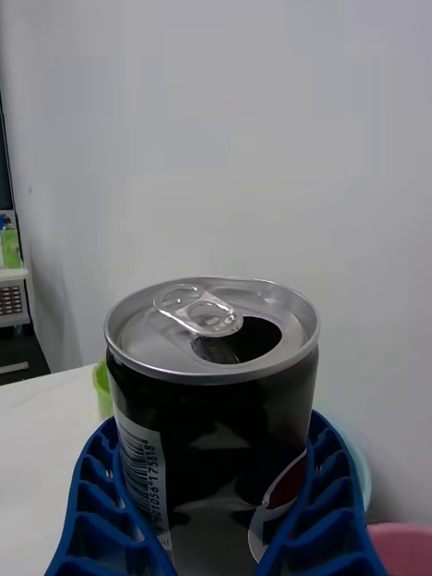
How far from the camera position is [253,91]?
0.383 meters

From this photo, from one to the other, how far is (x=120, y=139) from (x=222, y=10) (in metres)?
0.386

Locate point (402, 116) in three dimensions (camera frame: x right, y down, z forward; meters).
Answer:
(0.132, -0.121, 0.256)

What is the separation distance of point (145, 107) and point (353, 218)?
46.4cm

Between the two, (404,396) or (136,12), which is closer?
(404,396)

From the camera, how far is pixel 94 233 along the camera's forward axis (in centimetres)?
100.1

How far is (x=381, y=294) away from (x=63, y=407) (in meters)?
0.674

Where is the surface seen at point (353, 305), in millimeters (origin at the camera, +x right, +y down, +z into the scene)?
(117, 15, 311)

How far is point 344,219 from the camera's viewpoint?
12.10 inches

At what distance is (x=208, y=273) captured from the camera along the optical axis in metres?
0.505

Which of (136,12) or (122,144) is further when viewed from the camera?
(122,144)

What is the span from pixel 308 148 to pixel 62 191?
3.848ft

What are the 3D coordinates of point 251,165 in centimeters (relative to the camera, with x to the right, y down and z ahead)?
(3.9, -13.4, 40.1)

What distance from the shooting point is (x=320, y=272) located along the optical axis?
336mm

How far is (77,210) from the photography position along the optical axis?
3.741 ft

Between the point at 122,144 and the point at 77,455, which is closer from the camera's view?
the point at 77,455

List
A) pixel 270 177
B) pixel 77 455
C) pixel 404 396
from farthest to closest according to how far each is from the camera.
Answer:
pixel 77 455 → pixel 270 177 → pixel 404 396

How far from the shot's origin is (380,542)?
0.217 meters

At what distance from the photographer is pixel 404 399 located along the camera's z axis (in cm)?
28.0

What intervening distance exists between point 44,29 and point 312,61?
126.2cm

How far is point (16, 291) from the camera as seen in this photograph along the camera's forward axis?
133.43 inches

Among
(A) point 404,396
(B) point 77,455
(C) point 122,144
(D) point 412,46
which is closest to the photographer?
(D) point 412,46

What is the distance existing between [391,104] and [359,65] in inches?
1.79
